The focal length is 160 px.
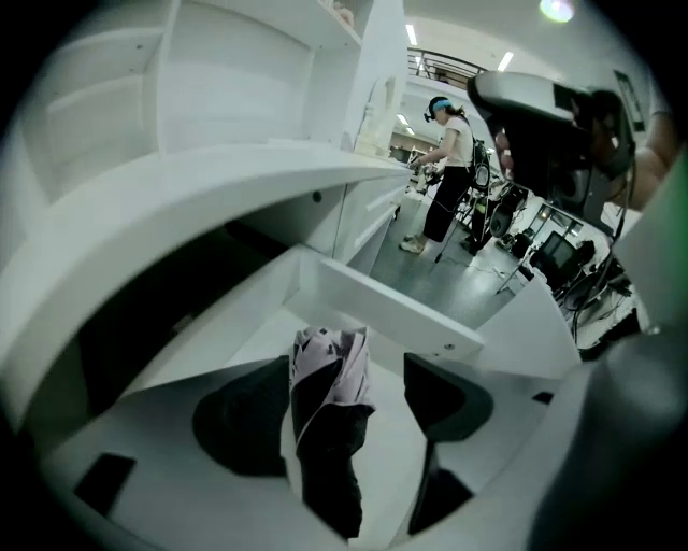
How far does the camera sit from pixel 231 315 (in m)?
0.156

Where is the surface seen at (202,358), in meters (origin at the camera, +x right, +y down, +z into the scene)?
(-0.155, 0.090, 0.131)

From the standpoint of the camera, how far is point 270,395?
0.200ft

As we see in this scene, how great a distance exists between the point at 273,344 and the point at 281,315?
48 mm

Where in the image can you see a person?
(450,164)

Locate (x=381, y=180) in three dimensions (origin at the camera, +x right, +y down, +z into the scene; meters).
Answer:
(0.066, -0.176, 0.270)

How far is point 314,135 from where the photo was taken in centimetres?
65.8

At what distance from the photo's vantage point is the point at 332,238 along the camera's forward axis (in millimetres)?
228

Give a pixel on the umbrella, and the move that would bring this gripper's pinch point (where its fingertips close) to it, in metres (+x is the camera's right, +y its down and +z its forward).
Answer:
(325, 414), offset (-0.023, 0.048, -0.014)

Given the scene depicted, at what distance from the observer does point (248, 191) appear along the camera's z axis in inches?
2.36

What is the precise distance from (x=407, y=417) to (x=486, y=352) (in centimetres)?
13.5

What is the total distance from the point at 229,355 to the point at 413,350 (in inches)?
10.55

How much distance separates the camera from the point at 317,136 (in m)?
0.657

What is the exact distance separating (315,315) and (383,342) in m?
0.114

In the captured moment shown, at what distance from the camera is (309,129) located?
650 millimetres

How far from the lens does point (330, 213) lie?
20.8cm

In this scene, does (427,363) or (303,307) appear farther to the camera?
(303,307)

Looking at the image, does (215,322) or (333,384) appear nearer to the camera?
(333,384)

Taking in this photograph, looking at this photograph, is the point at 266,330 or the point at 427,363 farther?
the point at 266,330
